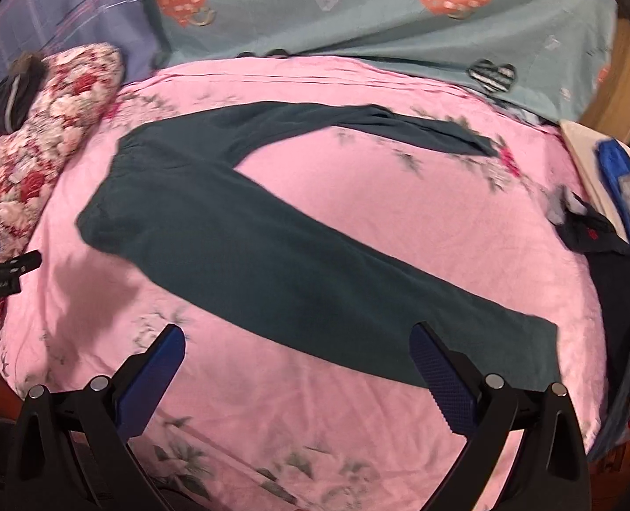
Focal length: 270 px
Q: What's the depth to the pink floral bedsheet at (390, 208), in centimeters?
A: 34.1
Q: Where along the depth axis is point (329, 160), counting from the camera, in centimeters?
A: 38.0
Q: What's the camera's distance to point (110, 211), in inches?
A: 12.5
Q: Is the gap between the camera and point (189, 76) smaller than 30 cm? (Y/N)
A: N
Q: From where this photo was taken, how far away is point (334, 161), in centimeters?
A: 37.9
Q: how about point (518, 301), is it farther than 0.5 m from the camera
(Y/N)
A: N
